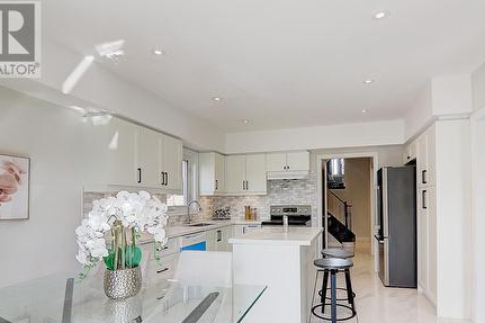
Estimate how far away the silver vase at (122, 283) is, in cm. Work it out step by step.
Edges: (103, 283), (142, 283)
True size ~ 21.6 cm
Size in the image = 142 - 103 = 39 px
Focal length ~ 320 px
Distance = focal length * true size / size in the image = 320 * 21.6 / 39 = 177.2 cm
